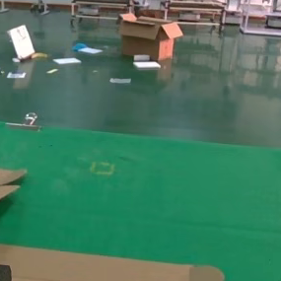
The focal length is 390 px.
From the camera's point of view, is the spot at pixel [23, 102] or the spot at pixel [258, 45] farther away?
Given the spot at pixel [258, 45] and the spot at pixel [23, 102], the farther one from the lens is the spot at pixel [258, 45].
Pick the farther one: the spot at pixel [251, 48] or the spot at pixel [256, 193].
Looking at the spot at pixel [251, 48] and the spot at pixel [256, 193], the one further back is the spot at pixel [251, 48].
Work out how far the spot at pixel [74, 163] is from the spot at pixel [258, 45].
A string stretched from the spot at pixel [74, 163] to the spot at pixel [258, 45] would measure 16.7 feet.
Estimate the real-world distance between the spot at pixel [23, 102] and the spot at pixel [251, 48].
From the spot at pixel [23, 102] to the spot at pixel [251, 48] it is 10.8 feet.
How far does the spot at pixel [146, 90] lie from the point of view of this shot?
Seen from the camera, the spot at pixel [146, 90] lies at a depth of 11.8 feet.
checking depth order, the spot at pixel [74, 163] or the spot at pixel [96, 52] nearer the camera?
Of the spot at pixel [74, 163] and the spot at pixel [96, 52], the camera is closer to the spot at pixel [74, 163].
How far apart are the spot at pixel [256, 193] and the spot at pixel [146, 90] in real space, point to point?
The spot at pixel [256, 193] and the spot at pixel [146, 90] are 9.9 feet apart.
